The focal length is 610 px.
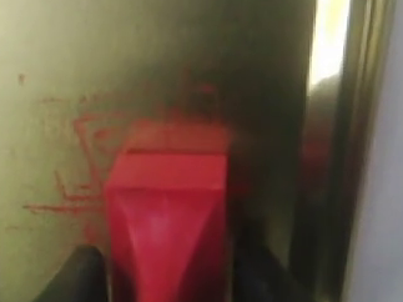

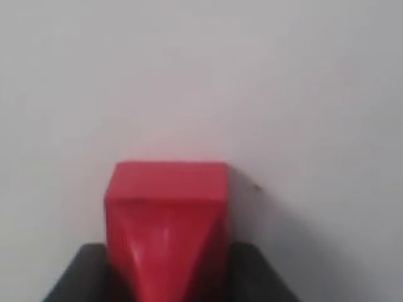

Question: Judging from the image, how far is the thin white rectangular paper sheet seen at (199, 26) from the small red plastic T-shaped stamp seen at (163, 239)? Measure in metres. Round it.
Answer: In the real scene, the thin white rectangular paper sheet seen at (199, 26) and the small red plastic T-shaped stamp seen at (163, 239) are separated by 0.04m, point to point.

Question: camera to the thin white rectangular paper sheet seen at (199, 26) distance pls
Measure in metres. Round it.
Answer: The distance from the camera to the thin white rectangular paper sheet seen at (199, 26) is 0.11m.

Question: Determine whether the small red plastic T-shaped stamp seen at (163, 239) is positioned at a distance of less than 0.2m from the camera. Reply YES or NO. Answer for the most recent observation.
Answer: YES

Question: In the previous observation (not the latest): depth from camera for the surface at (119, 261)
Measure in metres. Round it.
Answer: By my estimate, the surface at (119, 261) is 0.10m from the camera.

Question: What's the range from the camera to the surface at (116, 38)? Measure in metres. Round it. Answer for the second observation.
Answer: The range from the camera to the surface at (116, 38) is 0.11m.

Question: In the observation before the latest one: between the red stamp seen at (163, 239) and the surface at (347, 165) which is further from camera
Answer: Comparing the surface at (347, 165) and the red stamp seen at (163, 239), the more distant object is the surface at (347, 165).

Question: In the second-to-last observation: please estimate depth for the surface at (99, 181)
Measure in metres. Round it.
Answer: The distance between the lens and the surface at (99, 181) is 0.13m.

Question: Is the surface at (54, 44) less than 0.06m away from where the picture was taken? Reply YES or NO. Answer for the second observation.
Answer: NO

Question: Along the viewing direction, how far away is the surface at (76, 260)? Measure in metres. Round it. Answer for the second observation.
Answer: The surface at (76, 260) is at a depth of 0.12m.

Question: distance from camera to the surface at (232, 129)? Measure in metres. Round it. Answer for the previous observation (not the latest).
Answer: The camera is separated from the surface at (232, 129) by 0.12m.

